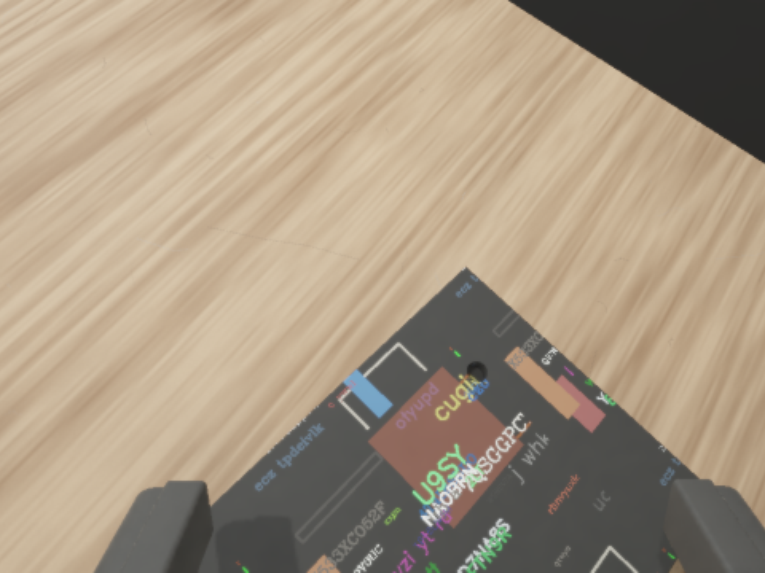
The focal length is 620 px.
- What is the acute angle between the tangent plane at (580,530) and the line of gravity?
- about 90°
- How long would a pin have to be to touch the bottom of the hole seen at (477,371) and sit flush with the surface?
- about 0.5cm
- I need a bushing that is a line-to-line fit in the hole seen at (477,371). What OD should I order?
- about 0.7cm
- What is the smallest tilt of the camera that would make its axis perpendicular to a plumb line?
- about 64°
